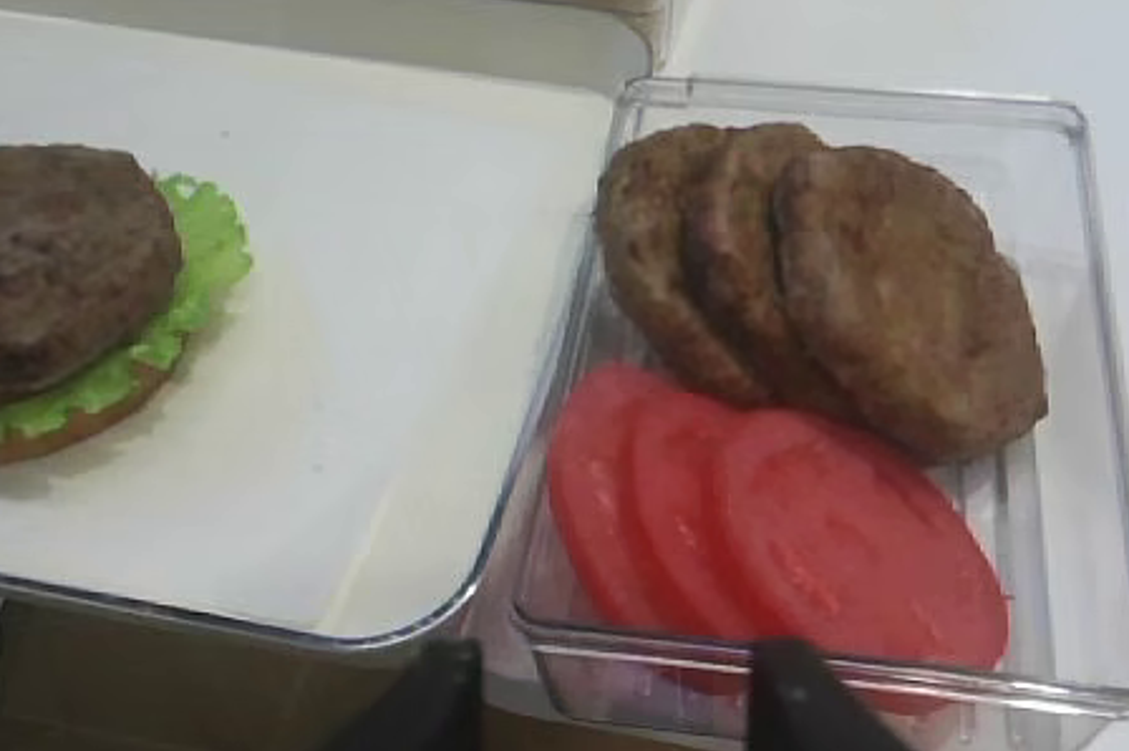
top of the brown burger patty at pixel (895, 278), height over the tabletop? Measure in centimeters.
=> 6.5 cm.
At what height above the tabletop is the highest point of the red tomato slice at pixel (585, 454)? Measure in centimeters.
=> 5.4 cm.
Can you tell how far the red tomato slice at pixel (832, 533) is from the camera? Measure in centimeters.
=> 28.6 cm.
